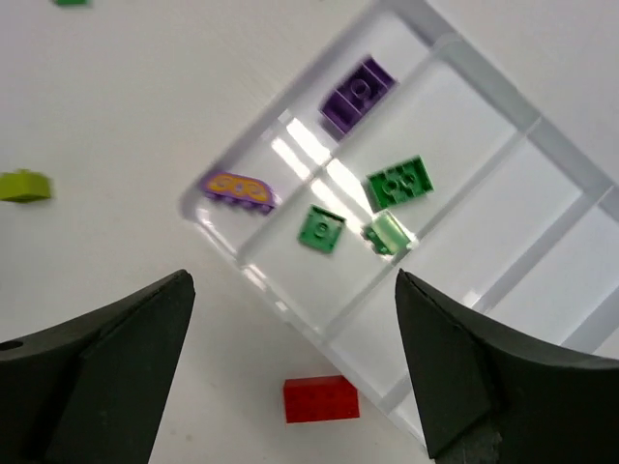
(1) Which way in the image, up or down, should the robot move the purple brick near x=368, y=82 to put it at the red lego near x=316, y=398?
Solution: Down.
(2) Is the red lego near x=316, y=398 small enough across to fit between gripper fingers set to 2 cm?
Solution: No.
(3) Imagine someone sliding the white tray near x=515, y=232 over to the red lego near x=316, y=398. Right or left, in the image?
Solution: Left.
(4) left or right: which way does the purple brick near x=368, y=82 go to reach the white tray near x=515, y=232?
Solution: Right.
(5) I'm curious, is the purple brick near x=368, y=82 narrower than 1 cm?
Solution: No.
